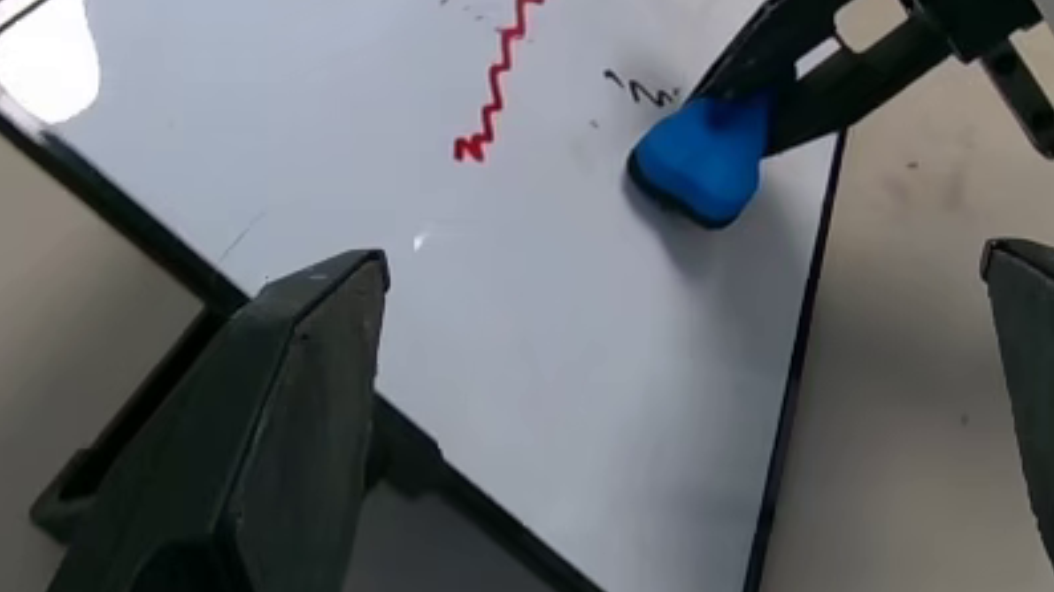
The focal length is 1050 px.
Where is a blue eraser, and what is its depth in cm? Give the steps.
Location: (694, 163)
Edge pixels: (661, 122), (759, 171)
Apparent span = sqrt((759 - 661)^2 + (171 - 122)^2) = 110 px
Physical span: about 1.7 cm
Depth = focal length * physical span / apparent span = 1050 * 1.7 / 110 = 16.2 cm
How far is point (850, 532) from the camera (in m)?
0.156
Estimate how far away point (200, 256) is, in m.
0.104
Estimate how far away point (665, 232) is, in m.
0.163
